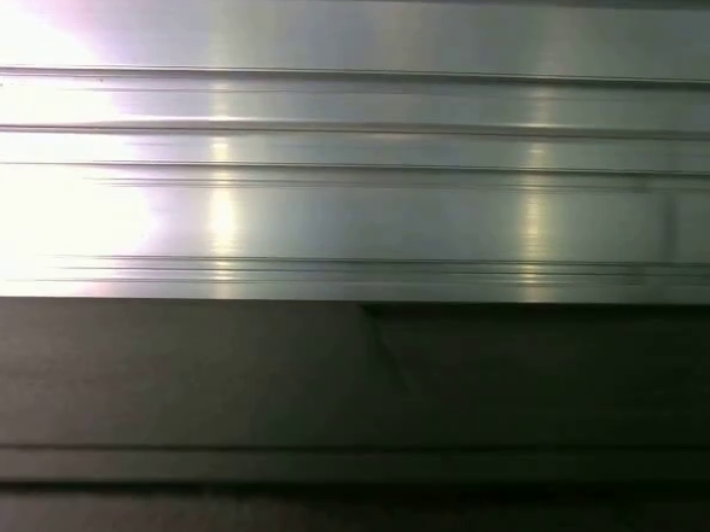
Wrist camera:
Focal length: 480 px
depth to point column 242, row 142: 209 millimeters
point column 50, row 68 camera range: 206 millimeters
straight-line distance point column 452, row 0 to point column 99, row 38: 153 millimeters
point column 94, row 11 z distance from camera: 205 millimeters
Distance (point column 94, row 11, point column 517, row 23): 183 millimeters
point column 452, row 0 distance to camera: 205 millimeters
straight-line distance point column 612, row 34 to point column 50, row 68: 245 millimeters
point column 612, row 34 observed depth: 206 millimeters
